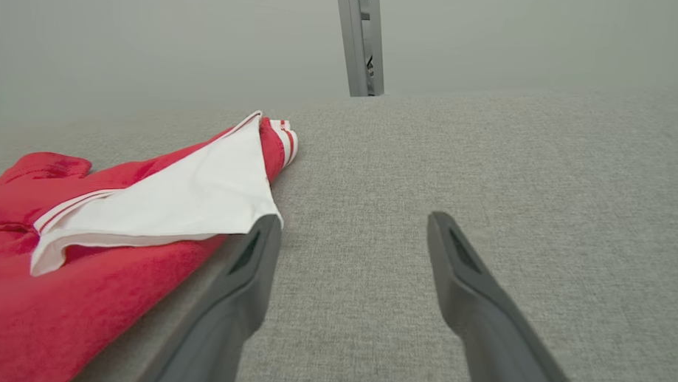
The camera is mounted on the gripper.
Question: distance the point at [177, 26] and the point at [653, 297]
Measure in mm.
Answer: The real-world distance between the point at [177, 26] and the point at [653, 297] is approximately 737 mm.

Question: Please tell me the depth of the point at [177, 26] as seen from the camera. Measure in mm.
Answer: From the viewpoint of this photo, the point at [177, 26] is 651 mm away.

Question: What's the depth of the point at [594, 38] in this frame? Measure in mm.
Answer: Measured from the camera, the point at [594, 38] is 571 mm away.

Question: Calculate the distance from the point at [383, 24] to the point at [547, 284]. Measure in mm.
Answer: A straight line from the point at [383, 24] to the point at [547, 284] would be 549 mm long.

